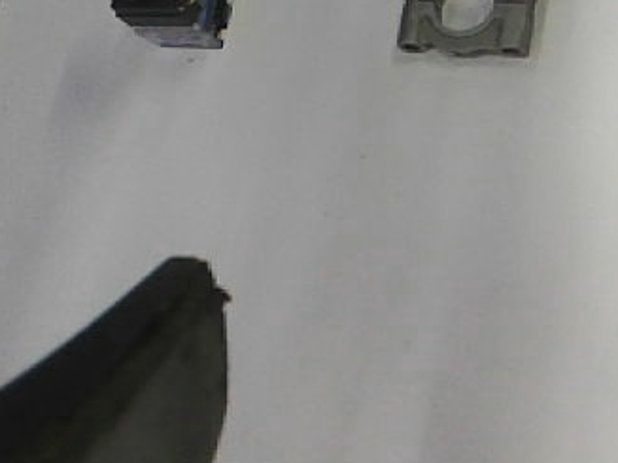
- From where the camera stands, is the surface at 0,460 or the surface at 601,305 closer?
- The surface at 0,460.
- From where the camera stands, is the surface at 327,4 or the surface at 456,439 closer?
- The surface at 456,439.
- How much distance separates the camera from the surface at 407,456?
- 33.6 cm.
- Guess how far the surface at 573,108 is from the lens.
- 33.4 cm.
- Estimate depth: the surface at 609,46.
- 33.2 cm.
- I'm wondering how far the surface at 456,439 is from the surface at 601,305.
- 6.8 cm.
